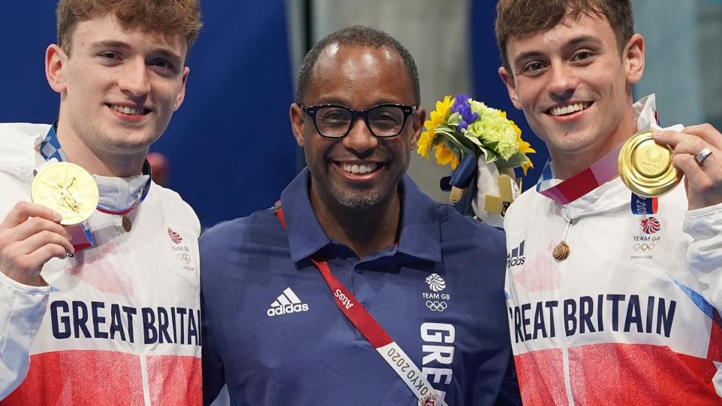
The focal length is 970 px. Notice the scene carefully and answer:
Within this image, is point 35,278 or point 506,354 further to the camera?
point 506,354

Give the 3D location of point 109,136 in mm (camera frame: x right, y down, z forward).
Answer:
(-782, -205, 3004)

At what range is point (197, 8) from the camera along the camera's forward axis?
131 inches

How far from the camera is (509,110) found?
271 inches

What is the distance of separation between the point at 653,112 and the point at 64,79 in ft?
6.21

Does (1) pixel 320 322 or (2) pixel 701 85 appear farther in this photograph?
(2) pixel 701 85

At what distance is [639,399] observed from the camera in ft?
9.39

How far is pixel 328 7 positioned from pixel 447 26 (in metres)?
0.90

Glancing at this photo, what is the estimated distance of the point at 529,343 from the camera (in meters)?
3.12

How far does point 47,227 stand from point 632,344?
1701 mm

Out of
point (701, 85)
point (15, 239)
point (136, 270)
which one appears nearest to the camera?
point (15, 239)

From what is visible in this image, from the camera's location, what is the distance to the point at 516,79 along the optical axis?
128 inches

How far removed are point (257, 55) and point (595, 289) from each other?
16.2ft

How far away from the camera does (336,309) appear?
327cm

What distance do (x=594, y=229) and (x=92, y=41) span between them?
1678 mm

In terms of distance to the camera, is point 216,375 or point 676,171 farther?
point 216,375

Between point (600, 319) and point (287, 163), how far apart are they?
4.71 metres

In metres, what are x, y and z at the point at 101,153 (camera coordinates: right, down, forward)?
(-0.82, -0.16, 3.07)

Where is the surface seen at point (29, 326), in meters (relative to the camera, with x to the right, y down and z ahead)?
(-0.88, 0.33, 2.58)

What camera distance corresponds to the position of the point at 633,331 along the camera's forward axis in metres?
2.88

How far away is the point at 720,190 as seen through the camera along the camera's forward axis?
254 centimetres

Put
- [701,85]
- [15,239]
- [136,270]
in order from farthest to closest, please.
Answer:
[701,85] > [136,270] > [15,239]

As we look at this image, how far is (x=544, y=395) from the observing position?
3045 mm
